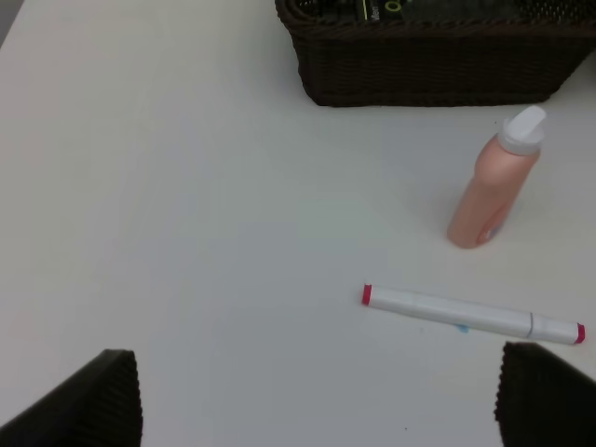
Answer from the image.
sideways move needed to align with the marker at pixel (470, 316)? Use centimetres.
right: 11.8

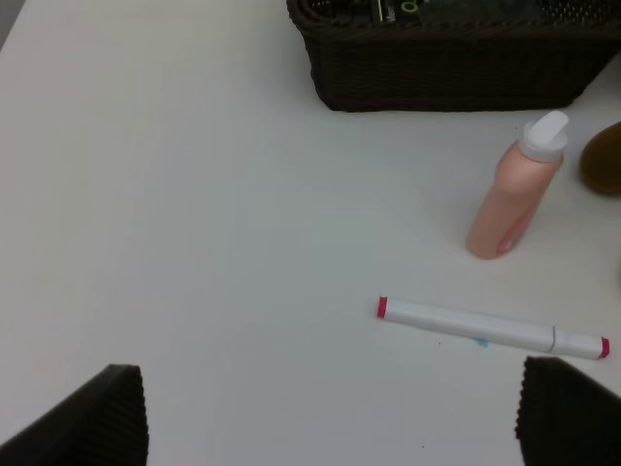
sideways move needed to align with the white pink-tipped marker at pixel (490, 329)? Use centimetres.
right: 12.1

